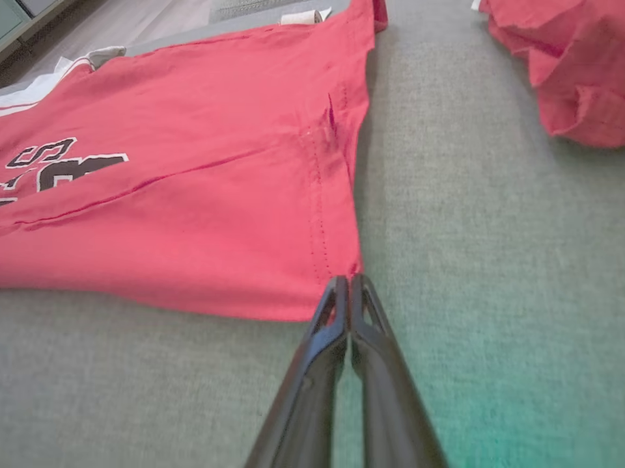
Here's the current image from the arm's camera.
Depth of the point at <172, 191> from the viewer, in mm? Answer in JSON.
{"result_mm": 178}
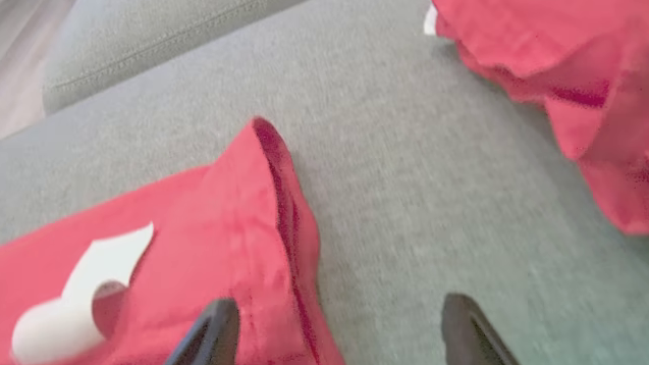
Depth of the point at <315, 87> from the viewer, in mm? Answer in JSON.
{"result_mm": 233}
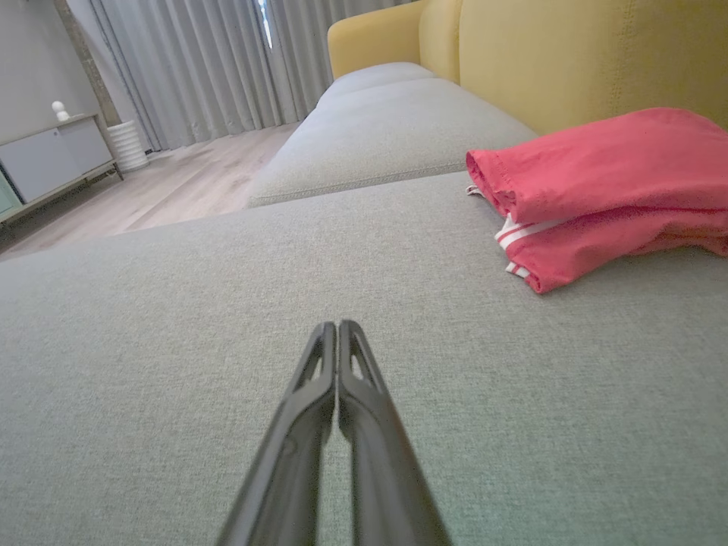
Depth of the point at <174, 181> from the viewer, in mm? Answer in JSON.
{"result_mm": 2370}
